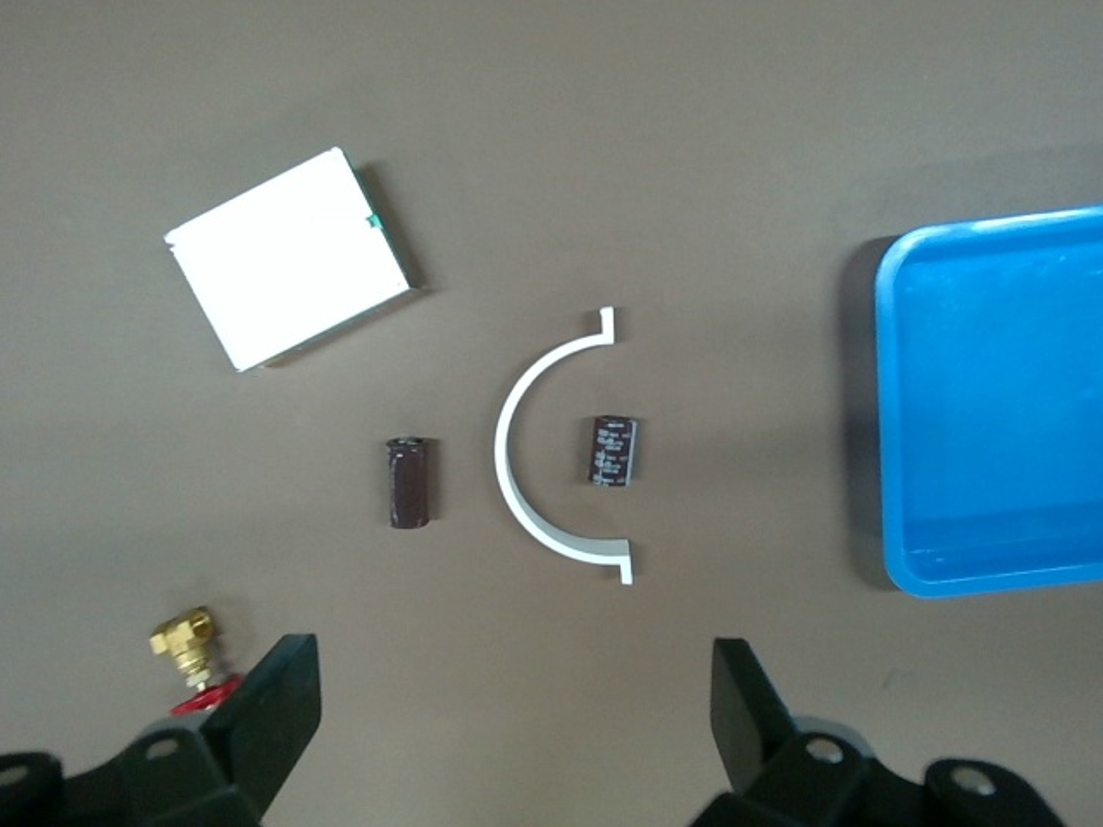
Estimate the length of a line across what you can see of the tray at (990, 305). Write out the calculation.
Physical size ≈ 26.1 cm
Edge pixels: (989, 219), (989, 591)
Size in the image = 591 − 219 = 372 px
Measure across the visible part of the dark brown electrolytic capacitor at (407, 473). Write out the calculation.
Physical size ≈ 6.4 cm
Edge pixels: (406, 438), (410, 527)
Size in the image = √((410 − 406)² + (527 − 438)²) = 89 px
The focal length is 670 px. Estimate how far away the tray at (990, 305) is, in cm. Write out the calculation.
Distance from the camera = focal length × physical size / size in the image = 670 × 26.1 / 372 = 47.0 cm
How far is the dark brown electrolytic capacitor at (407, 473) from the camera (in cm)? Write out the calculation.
Distance from the camera = focal length × physical size / size in the image = 670 × 6.4 / 89 = 48.2 cm
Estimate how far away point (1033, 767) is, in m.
0.540
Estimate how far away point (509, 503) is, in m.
0.475
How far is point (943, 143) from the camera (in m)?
0.456
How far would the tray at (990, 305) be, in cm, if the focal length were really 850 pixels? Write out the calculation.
Distance from the camera = focal length × physical size / size in the image = 850 × 26.1 / 372 = 59.6 cm
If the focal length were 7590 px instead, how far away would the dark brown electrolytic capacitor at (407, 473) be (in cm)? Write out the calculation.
Distance from the camera = focal length × physical size / size in the image = 7590 × 6.4 / 89 = 545.8 cm
